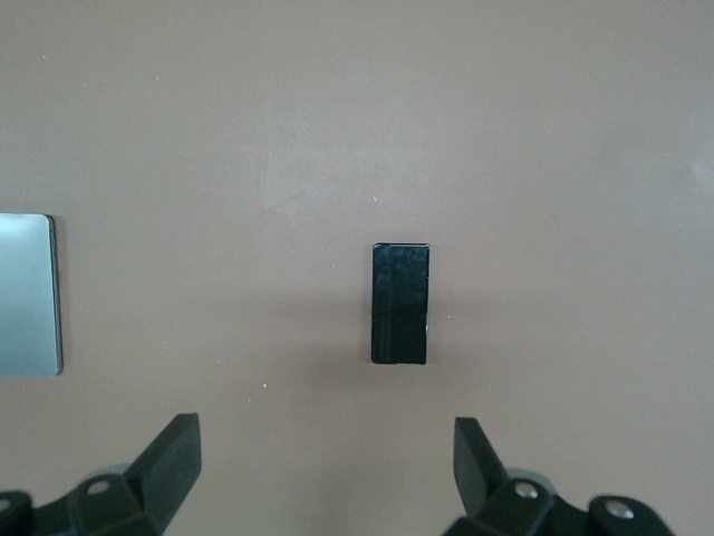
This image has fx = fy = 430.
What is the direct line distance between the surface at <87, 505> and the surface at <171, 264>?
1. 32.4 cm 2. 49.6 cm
2. 49.6 cm
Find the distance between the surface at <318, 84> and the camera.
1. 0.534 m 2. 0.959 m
1. 0.534 m
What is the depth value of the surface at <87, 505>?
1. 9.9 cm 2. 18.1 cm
1. 9.9 cm
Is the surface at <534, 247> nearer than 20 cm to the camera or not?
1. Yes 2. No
2. No
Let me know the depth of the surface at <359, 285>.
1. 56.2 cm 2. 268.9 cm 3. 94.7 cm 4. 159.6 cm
1. 56.2 cm
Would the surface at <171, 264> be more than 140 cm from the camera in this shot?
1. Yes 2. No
2. No
